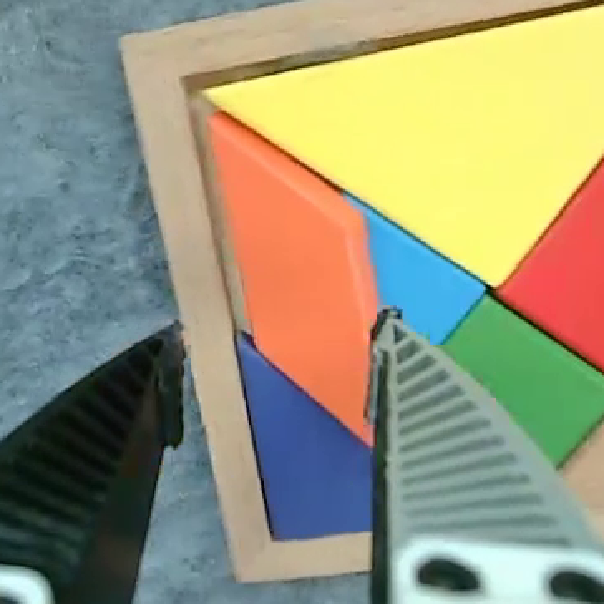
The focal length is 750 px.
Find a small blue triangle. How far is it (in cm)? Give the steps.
Pixel: (418, 281)
Edges: (379, 296), (418, 241)
Apparent span = sqrt((418 - 379)**2 + (296 - 241)**2) = 67 px
Actual span ~ 1.3 cm
Depth = focal length * actual span / apparent span = 750 * 1.3 / 67 = 14.6 cm
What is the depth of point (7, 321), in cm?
16.7
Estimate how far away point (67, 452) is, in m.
0.098
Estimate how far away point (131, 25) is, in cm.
15.1
